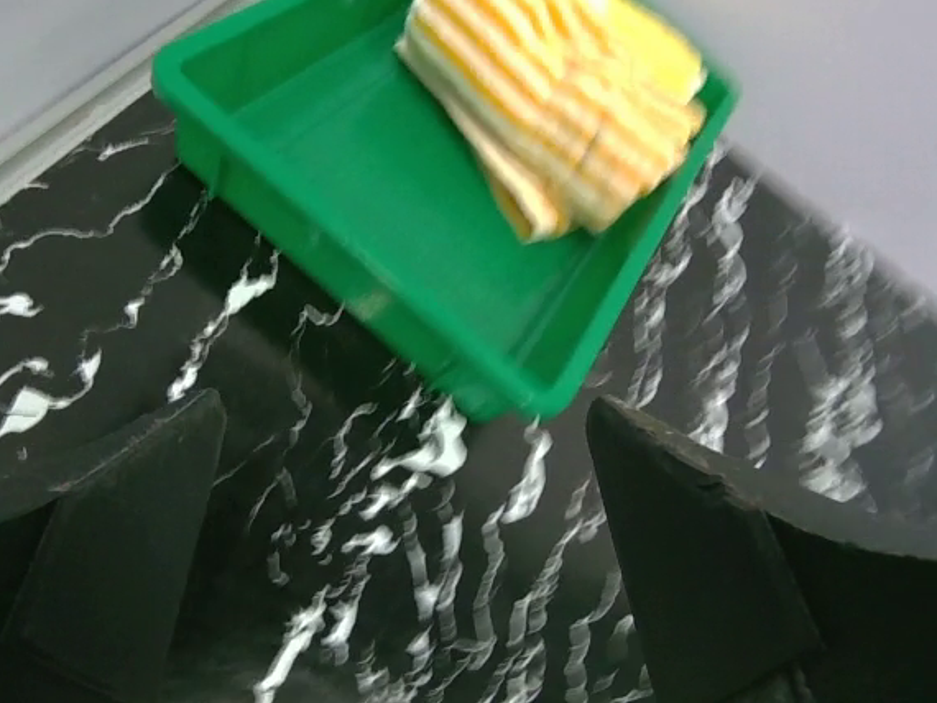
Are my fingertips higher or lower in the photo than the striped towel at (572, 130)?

The fingertips are lower in the photo.

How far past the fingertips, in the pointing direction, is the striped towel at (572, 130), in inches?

9.8 inches more.

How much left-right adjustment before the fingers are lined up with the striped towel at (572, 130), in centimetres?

Around 9.3 centimetres to the right.

